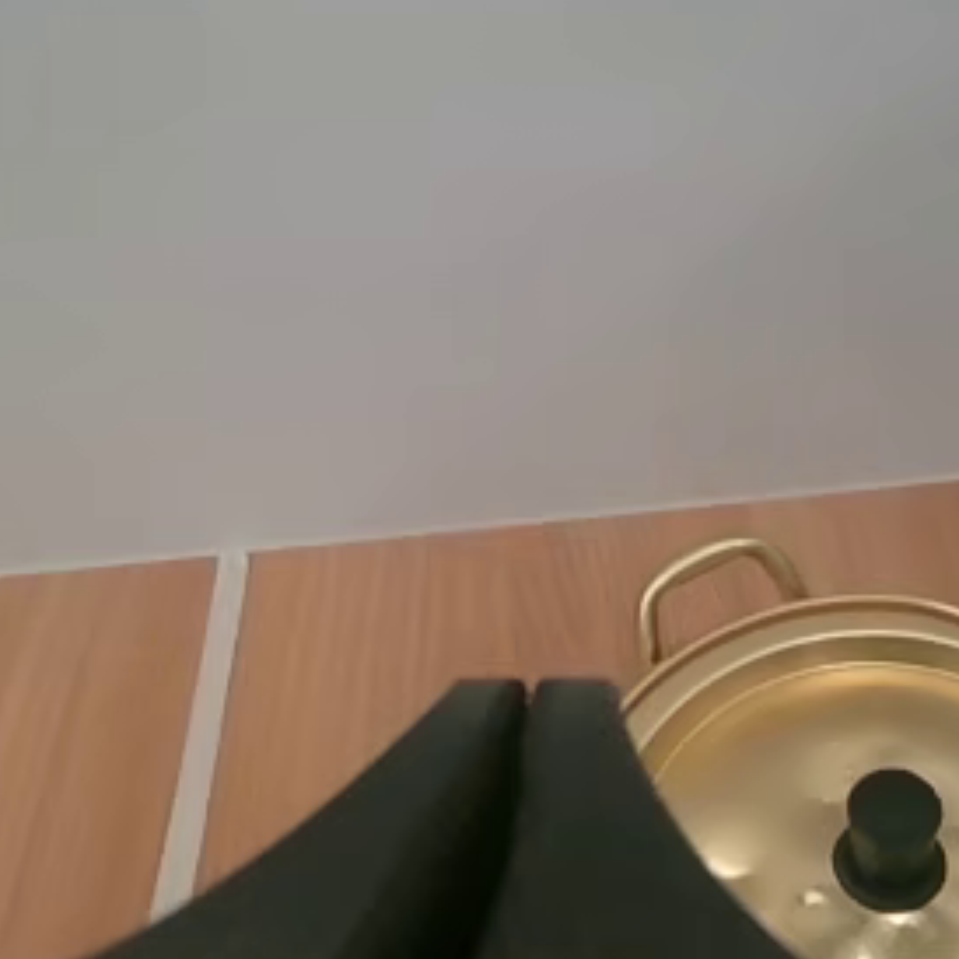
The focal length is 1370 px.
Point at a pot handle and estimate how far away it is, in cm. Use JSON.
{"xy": [712, 554], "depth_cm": 39.9}
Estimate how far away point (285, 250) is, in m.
0.443
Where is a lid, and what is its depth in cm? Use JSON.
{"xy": [939, 806], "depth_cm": 32.5}
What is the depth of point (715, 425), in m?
0.512
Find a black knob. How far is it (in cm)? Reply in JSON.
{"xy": [890, 862], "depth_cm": 32.1}
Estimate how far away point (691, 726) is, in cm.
37.9
